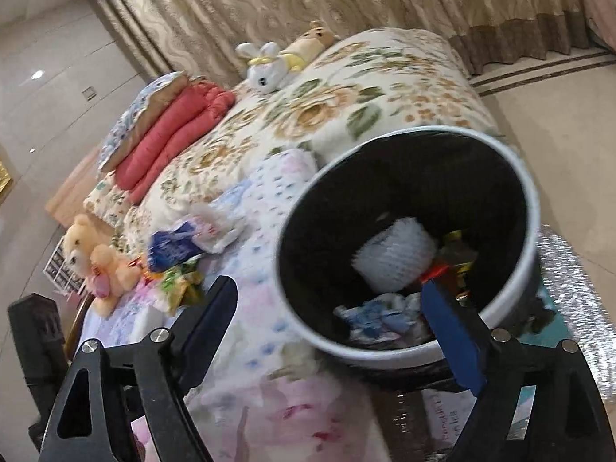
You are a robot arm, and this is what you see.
Quick check: width of the white paper roll (centimeters)? Use a full sentence. In reality, the white paper roll is 8.2 cm wide.
When you look at this picture and think about how far things are from the camera, which would you say is nearer, the white paper roll or the peach teddy bear? Use a full sentence. Looking at the white paper roll and the peach teddy bear, what sits nearer the lens is the white paper roll.
